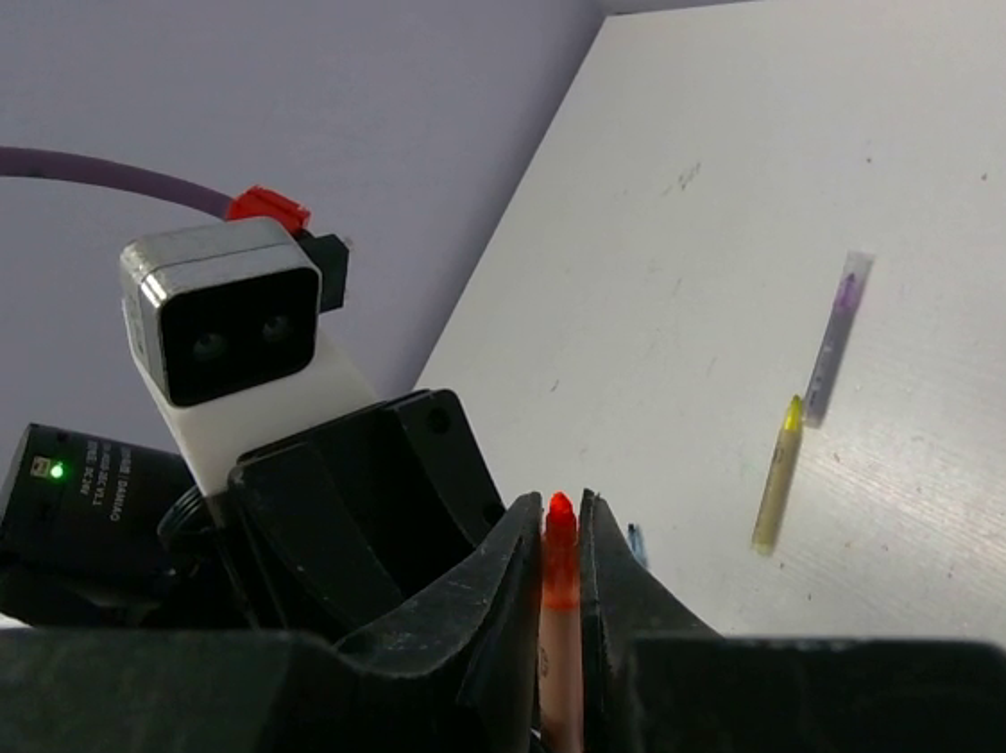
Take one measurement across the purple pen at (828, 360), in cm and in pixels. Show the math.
Physical size: about 12.1 cm
Edges: (808, 424), (861, 255)
Apparent size = sqrt((861 - 808)^2 + (424 - 255)^2) = 177 px
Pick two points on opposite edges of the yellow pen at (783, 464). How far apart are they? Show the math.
Physical size: about 10.3 cm
Edges: (761, 552), (800, 400)
Apparent size = sqrt((800 - 761)^2 + (552 - 400)^2) = 157 px
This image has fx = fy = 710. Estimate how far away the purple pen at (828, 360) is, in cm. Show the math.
Depth = focal length * physical size / apparent size = 710 * 12.1 / 177 = 48.5 cm
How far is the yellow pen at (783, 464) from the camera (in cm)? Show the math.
Depth = focal length * physical size / apparent size = 710 * 10.3 / 157 = 46.6 cm
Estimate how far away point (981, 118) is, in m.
0.44
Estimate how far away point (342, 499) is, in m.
0.20
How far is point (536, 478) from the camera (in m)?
0.62
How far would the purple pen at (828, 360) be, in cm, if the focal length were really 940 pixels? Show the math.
Depth = focal length * physical size / apparent size = 940 * 12.1 / 177 = 64.3 cm
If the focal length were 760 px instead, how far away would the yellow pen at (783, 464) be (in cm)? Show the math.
Depth = focal length * physical size / apparent size = 760 * 10.3 / 157 = 49.9 cm
